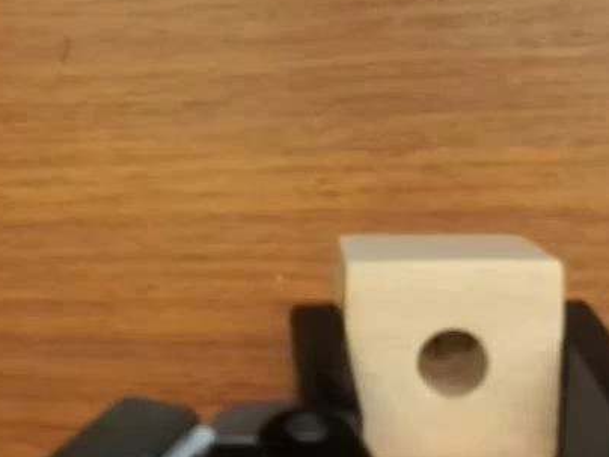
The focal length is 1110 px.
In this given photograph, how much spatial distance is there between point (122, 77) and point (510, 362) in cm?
11.5

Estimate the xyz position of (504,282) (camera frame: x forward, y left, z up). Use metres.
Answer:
(0.155, -0.028, -0.008)

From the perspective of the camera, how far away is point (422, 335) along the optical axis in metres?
0.157

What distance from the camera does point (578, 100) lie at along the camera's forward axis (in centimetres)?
22.8

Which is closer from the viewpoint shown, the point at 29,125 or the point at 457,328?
the point at 457,328

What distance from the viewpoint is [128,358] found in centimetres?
23.4

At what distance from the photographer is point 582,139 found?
0.228 metres

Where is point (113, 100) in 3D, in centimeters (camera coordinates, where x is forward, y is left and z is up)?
(23.5, 4.1, 2.7)

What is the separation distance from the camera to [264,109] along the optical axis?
233mm

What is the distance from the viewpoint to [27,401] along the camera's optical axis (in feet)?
0.771

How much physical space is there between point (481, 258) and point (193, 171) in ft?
0.302

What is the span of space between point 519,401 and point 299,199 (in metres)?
0.086

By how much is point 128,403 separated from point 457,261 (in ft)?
0.173

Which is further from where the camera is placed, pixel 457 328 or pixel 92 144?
pixel 92 144

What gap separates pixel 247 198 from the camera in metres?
0.233

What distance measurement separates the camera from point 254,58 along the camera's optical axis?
0.233 metres

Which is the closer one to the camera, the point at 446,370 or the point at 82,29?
the point at 446,370

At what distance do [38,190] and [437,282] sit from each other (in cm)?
11.2

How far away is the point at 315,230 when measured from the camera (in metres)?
0.231

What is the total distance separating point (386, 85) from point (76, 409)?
95mm

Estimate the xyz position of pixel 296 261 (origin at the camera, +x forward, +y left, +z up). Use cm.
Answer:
(23.2, 0.2, -0.7)
